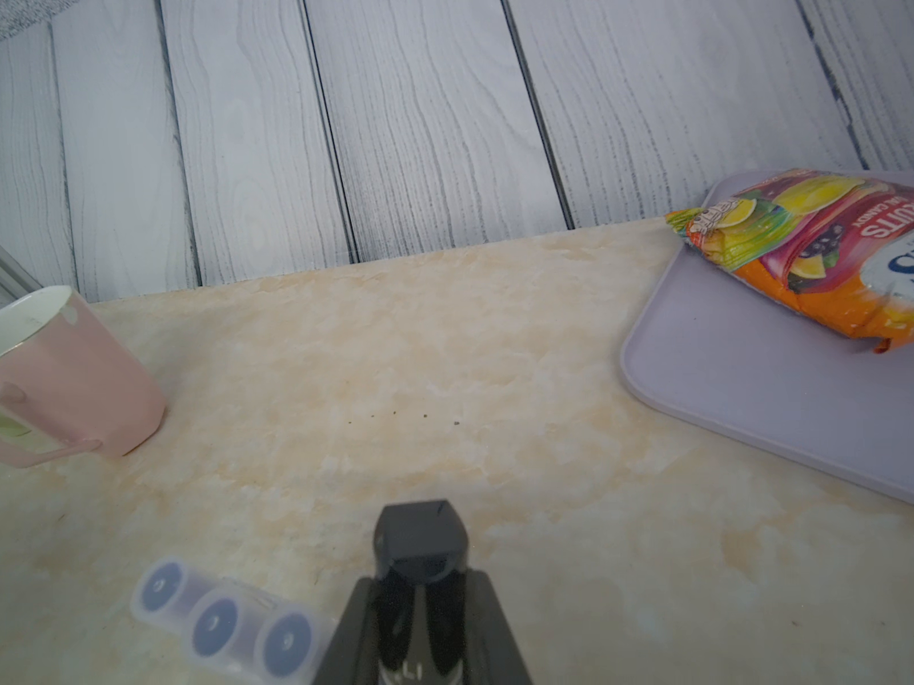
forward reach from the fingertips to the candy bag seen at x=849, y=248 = 15.4 cm
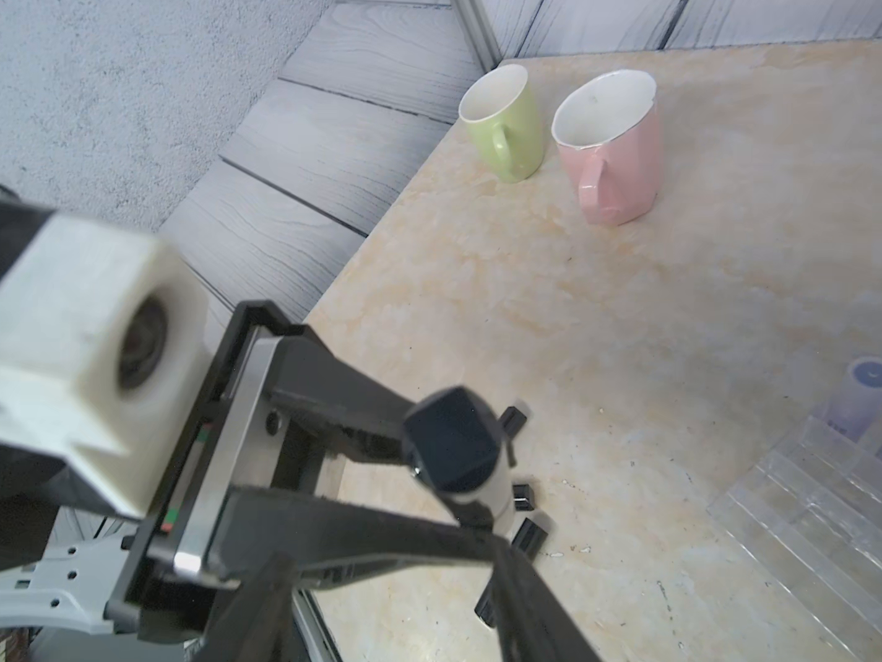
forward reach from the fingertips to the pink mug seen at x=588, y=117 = 35.2 cm
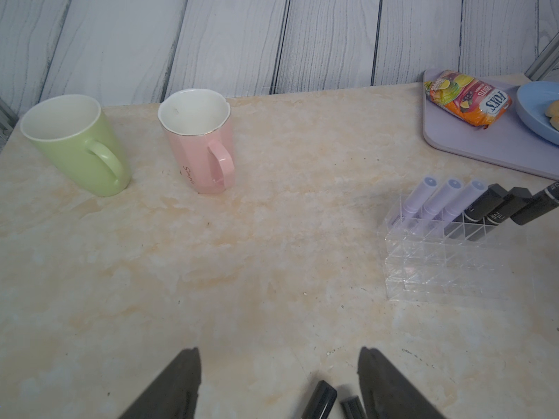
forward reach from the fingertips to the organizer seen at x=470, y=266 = 18.4 cm
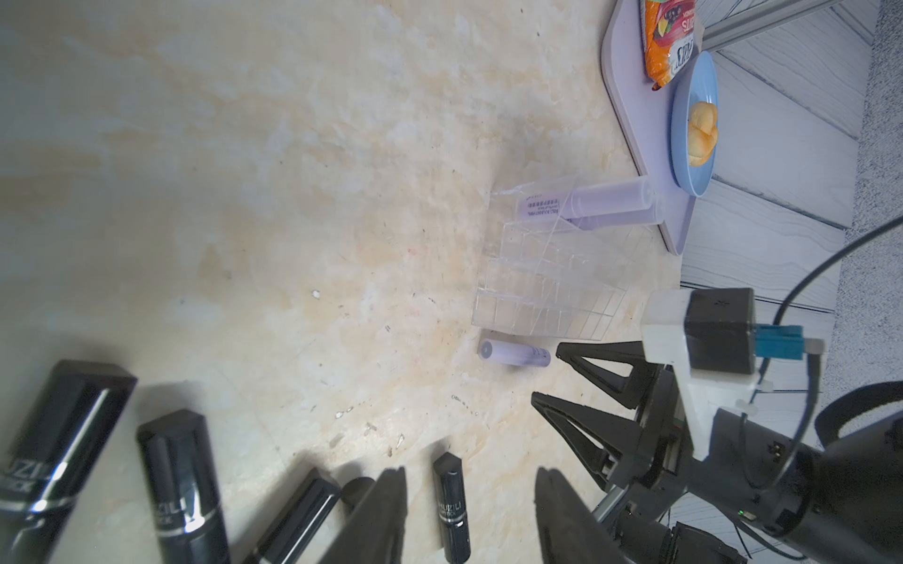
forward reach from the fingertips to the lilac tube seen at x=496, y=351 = 13.2 cm
